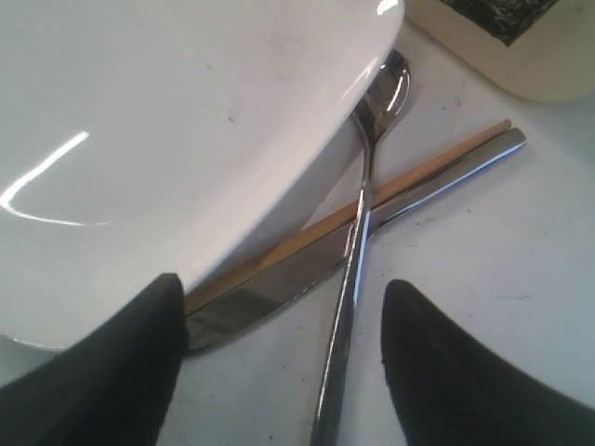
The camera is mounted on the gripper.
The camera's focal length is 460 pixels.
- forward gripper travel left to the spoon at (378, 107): 0.12 meters.
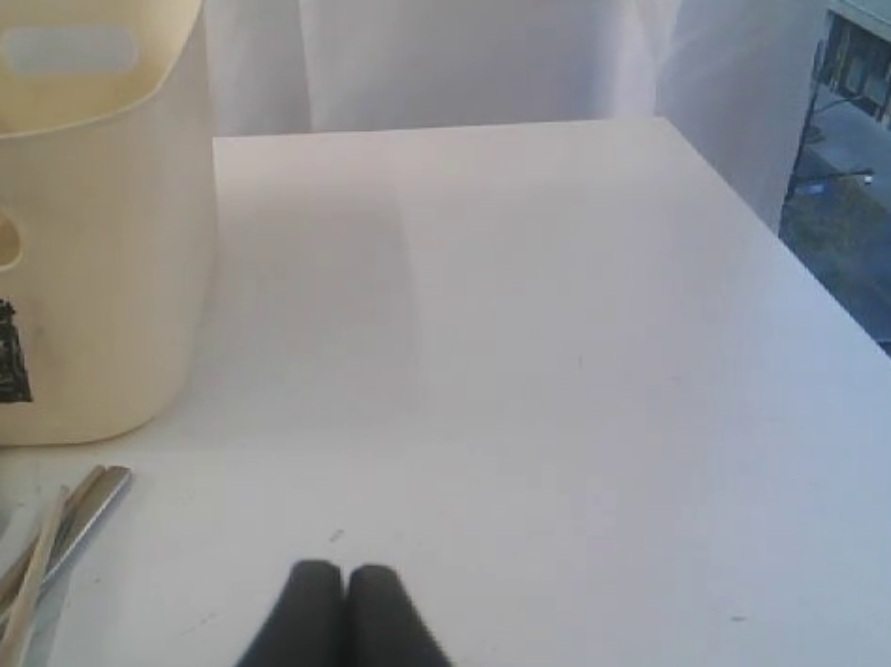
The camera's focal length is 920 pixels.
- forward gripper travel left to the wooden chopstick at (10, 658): 0.15 meters.
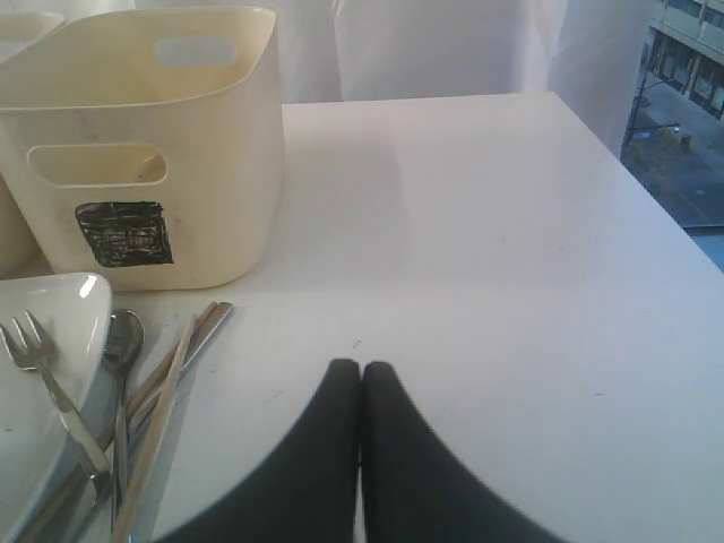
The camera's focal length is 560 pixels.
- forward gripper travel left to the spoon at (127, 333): 0.21 meters.
